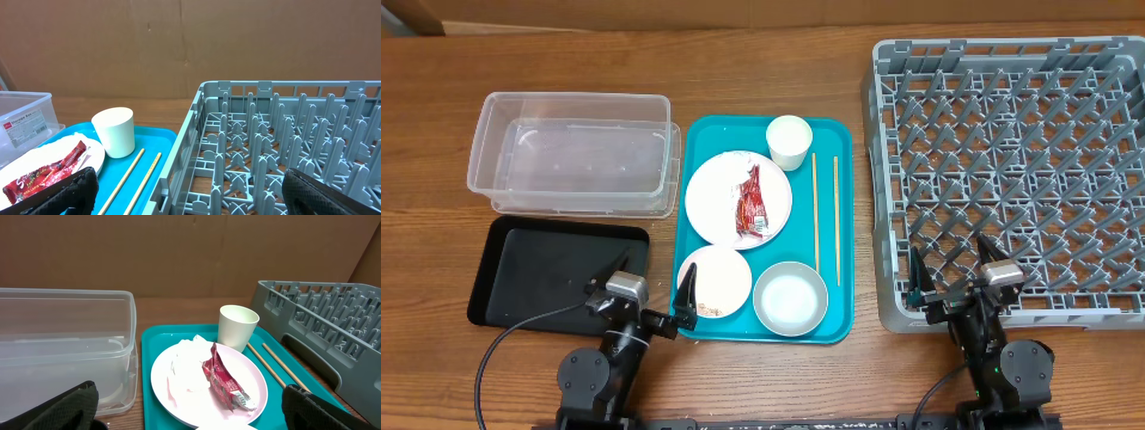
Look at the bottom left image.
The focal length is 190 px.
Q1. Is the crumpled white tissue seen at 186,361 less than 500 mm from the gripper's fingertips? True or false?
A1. True.

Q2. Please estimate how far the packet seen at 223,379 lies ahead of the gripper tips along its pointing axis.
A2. ~168 mm.

